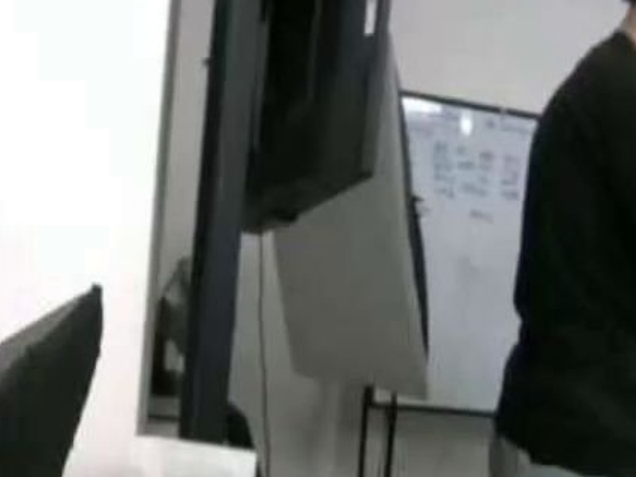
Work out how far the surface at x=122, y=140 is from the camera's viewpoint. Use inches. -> About 31.1 in
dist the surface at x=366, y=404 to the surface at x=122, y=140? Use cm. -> About 211.6 cm
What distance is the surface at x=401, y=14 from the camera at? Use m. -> About 3.026 m
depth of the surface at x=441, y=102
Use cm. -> About 275.6 cm
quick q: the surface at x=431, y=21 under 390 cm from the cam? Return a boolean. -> True
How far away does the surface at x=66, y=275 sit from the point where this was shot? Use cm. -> About 77.3 cm
